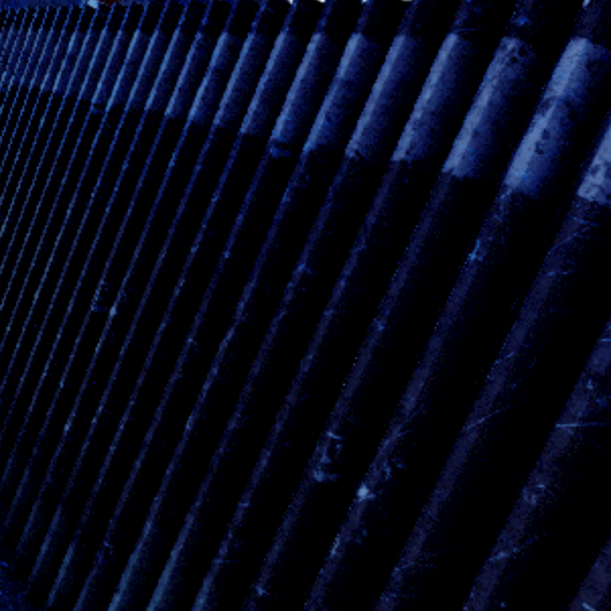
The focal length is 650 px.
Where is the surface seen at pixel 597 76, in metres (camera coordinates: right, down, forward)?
(1.67, -1.25, 3.81)

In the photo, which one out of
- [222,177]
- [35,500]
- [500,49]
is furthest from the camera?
[35,500]

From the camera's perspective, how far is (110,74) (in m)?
8.90

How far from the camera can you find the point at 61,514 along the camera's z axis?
258 inches

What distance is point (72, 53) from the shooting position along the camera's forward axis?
10.1 m

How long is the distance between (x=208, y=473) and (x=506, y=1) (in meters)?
3.91

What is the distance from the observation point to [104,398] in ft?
21.6

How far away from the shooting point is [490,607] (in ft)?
9.99

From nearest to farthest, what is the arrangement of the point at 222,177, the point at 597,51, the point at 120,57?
the point at 597,51 < the point at 222,177 < the point at 120,57

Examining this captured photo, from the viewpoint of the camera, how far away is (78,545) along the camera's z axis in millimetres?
6173

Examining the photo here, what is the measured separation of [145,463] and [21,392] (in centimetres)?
306

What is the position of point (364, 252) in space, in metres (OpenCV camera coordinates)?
(0.43, -0.32, 4.61)

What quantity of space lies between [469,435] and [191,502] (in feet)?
9.13

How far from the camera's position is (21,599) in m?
6.57

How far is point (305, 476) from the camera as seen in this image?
14.1ft

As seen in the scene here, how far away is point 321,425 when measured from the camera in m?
4.53

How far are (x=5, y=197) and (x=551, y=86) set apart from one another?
868cm

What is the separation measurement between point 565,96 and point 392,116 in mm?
1427

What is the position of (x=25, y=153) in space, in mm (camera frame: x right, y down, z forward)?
(-3910, -2004, 10455)

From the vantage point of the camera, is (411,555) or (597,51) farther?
(597,51)

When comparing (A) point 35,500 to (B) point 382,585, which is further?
(A) point 35,500

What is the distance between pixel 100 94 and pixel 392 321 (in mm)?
6113
